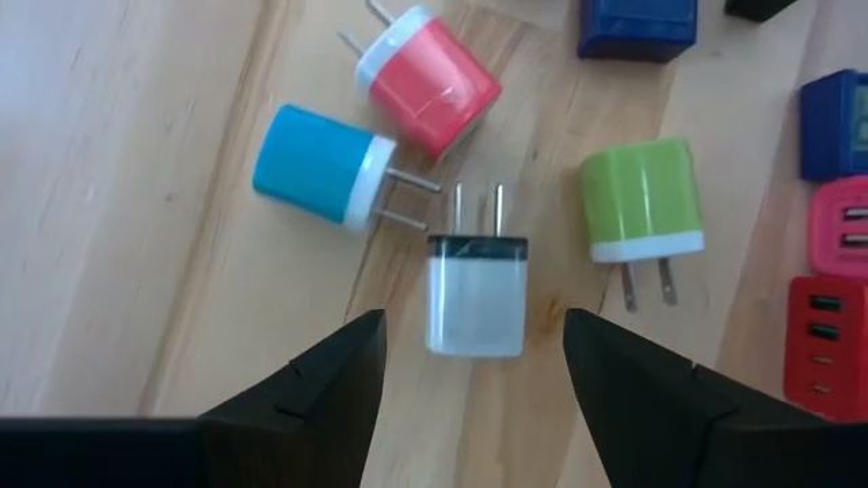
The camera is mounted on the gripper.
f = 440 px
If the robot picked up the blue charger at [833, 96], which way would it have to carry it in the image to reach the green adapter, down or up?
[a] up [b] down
[b]
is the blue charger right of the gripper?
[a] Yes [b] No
[a]
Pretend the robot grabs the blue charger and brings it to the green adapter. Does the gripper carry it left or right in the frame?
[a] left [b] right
[a]
